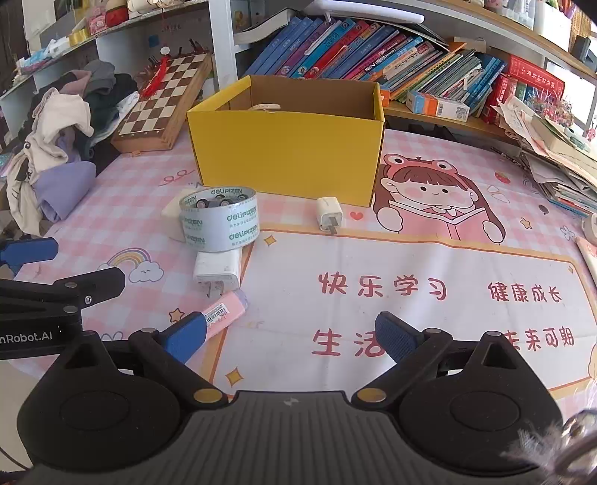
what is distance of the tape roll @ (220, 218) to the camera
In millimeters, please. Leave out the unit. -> 251
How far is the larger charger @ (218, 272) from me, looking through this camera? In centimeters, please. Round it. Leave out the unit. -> 25
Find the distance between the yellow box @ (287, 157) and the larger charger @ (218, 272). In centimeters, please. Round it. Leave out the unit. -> 16
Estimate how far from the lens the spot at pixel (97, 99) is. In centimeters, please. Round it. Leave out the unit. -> 45
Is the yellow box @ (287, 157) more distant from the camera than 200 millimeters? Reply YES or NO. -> YES
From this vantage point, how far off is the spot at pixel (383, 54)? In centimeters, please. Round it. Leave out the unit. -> 48
